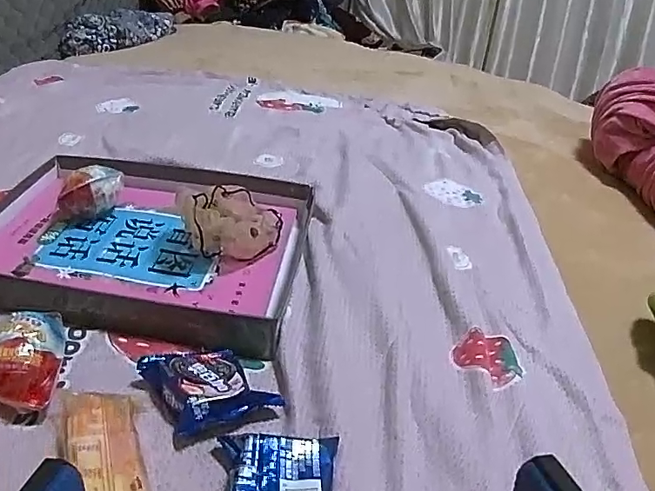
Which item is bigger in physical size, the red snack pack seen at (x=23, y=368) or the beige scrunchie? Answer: beige scrunchie
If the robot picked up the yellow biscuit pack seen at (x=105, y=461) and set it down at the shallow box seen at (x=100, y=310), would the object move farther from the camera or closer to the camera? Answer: farther
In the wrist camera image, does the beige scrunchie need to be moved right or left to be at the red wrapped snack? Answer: left
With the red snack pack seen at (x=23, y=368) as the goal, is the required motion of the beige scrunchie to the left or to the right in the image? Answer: left
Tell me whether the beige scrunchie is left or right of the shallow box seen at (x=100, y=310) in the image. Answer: right
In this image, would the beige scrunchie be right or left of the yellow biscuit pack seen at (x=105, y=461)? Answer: right
